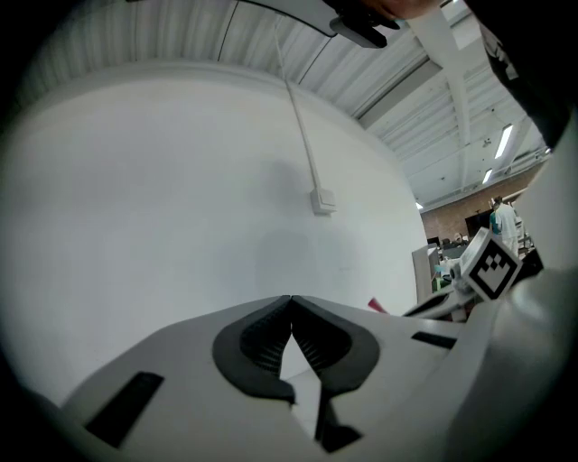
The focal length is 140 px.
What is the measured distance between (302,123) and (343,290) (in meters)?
0.84

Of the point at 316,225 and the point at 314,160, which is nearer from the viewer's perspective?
the point at 316,225

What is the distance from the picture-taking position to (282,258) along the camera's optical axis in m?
0.39

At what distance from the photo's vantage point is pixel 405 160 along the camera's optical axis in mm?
1976

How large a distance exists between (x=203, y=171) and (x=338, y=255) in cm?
53.2

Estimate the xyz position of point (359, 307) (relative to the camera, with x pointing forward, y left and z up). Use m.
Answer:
(0.486, -0.293, -0.322)

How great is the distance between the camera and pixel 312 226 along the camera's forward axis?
475 millimetres

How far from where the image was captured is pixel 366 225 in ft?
2.13

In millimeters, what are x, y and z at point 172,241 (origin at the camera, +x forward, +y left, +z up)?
(266, 278, -27)

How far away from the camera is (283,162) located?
1.601ft

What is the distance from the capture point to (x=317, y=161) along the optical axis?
592mm

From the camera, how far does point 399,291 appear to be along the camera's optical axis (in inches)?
27.19

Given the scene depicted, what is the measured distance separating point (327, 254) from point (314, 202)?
192mm

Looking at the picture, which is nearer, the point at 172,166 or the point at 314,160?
the point at 172,166

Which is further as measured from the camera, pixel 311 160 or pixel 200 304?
pixel 311 160

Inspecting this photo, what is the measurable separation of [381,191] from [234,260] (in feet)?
3.48

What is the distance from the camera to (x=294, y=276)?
0.39m

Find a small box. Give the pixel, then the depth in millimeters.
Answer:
(324,200), 475 millimeters
